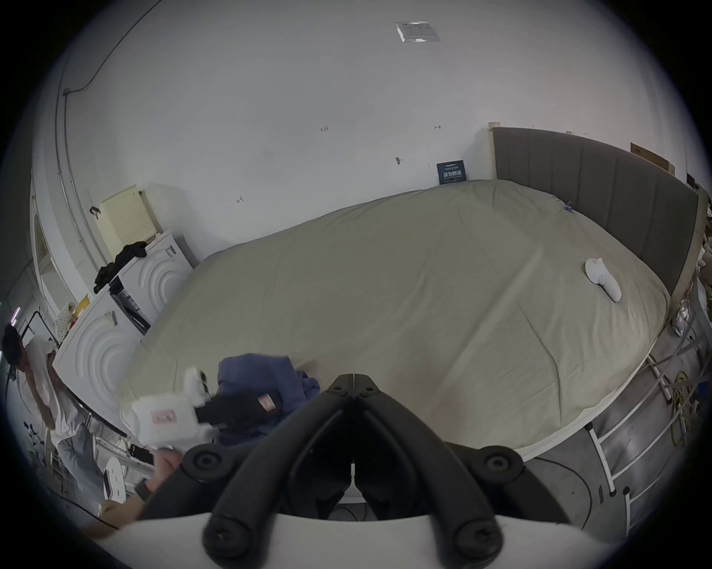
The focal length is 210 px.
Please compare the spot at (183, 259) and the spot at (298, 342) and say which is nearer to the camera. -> spot at (298, 342)
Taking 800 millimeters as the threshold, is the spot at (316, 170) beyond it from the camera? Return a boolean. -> True
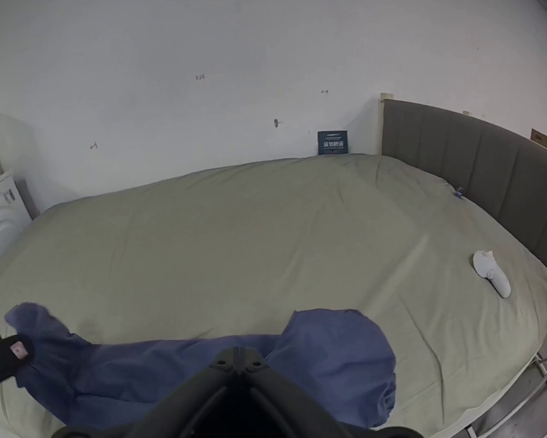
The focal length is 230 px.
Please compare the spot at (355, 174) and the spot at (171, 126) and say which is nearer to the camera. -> spot at (355, 174)
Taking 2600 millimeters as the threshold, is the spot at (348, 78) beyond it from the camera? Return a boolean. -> False
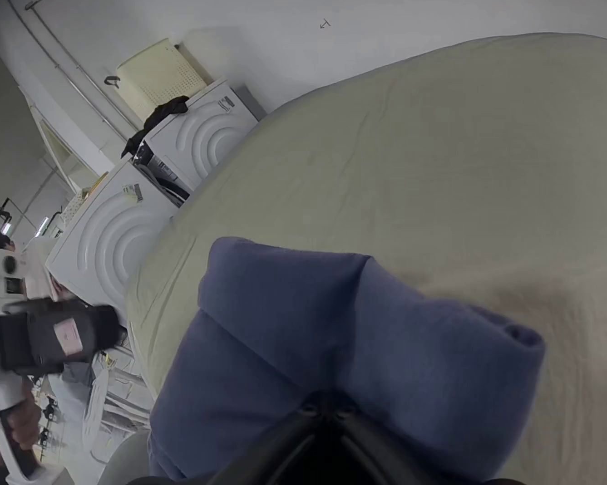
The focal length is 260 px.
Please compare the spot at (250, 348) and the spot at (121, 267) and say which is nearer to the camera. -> spot at (250, 348)
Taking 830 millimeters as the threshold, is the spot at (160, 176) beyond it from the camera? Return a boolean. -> True
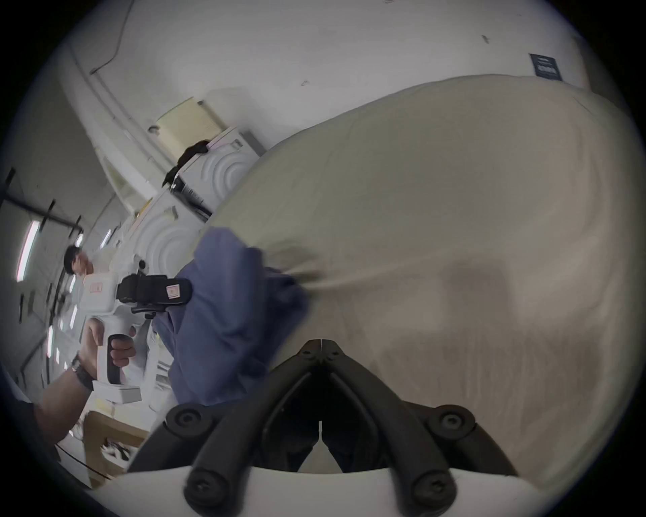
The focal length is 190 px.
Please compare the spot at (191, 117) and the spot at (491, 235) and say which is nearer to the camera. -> spot at (491, 235)
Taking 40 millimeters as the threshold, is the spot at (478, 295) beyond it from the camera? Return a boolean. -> True
